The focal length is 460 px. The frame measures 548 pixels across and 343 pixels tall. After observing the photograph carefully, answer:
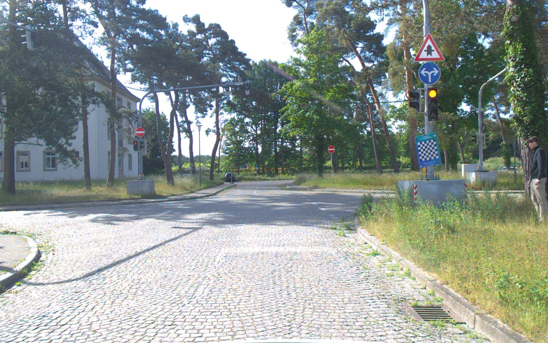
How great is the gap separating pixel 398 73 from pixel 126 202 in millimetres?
20917

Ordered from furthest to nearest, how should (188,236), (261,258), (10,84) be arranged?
(10,84), (188,236), (261,258)

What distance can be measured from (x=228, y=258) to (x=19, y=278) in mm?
3390

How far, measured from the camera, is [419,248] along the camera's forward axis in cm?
781

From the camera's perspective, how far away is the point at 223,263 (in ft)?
25.2

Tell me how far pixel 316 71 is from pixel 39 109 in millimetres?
25046

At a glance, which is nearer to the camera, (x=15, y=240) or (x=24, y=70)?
(x=15, y=240)

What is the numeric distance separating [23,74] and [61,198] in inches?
274

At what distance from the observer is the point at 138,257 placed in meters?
8.97

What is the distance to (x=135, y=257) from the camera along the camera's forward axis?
8.67 m

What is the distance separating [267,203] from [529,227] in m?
13.8

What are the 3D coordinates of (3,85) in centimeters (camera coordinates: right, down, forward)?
(-1437, -413, 2406)

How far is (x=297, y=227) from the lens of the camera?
12.3 metres

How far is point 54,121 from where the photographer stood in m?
24.5

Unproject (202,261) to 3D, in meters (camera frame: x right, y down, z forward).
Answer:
(-1.33, 1.54, 8.05)

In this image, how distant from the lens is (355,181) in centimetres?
3567

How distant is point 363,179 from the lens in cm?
3506

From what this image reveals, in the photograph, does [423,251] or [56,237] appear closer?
[423,251]

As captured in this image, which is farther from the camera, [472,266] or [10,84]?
[10,84]

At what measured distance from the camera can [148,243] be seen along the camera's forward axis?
34.2 ft

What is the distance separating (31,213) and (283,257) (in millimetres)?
15854

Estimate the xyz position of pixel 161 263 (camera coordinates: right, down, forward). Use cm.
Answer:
(-202, 156, 797)

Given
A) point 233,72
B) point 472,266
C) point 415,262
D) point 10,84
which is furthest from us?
point 233,72
